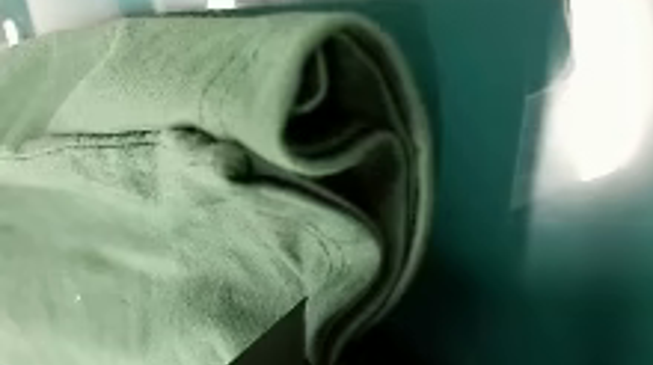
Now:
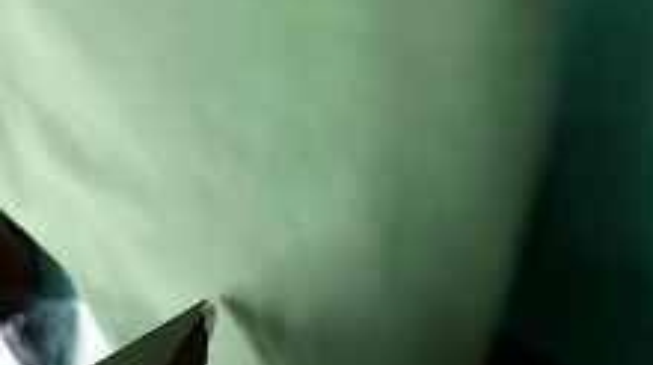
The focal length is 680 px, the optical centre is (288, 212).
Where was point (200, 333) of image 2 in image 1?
on the gripper
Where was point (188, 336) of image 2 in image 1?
on the gripper
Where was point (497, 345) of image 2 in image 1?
on the gripper
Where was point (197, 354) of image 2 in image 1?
on the gripper
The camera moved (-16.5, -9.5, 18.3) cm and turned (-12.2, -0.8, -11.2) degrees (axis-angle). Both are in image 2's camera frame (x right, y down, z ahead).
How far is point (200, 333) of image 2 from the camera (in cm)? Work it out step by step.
Same point in image 1: it moves with the camera, so can't triangulate
Depth ≈ 15.2 cm
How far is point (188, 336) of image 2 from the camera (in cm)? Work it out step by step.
Same point in image 1: it moves with the camera, so can't triangulate
Depth ≈ 14.4 cm
